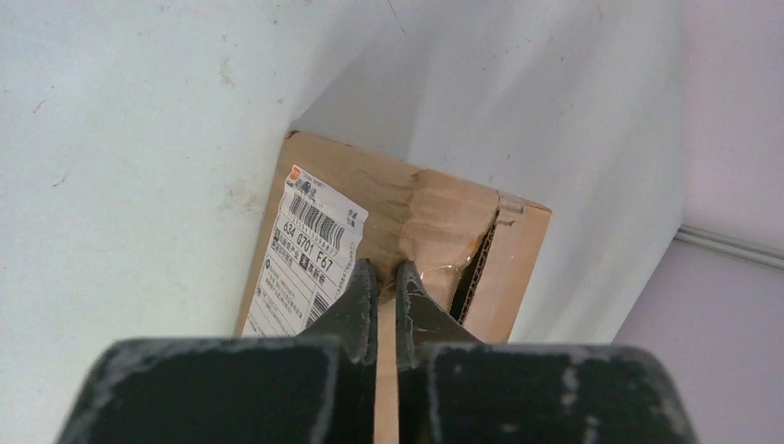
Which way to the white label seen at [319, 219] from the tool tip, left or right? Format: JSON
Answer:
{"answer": "left"}
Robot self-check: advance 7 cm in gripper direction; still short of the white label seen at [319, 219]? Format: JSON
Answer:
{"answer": false}
